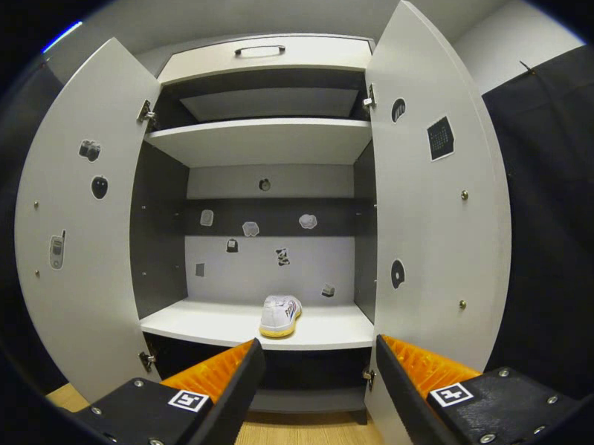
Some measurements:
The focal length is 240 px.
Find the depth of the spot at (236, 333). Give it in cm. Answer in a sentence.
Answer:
The range from the camera to the spot at (236, 333) is 39.1 cm.
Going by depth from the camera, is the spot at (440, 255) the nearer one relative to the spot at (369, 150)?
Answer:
yep
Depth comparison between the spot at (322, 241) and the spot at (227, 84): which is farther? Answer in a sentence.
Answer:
Of the spot at (322, 241) and the spot at (227, 84), the more remote from the camera is the spot at (322, 241).
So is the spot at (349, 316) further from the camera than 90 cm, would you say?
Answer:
nope
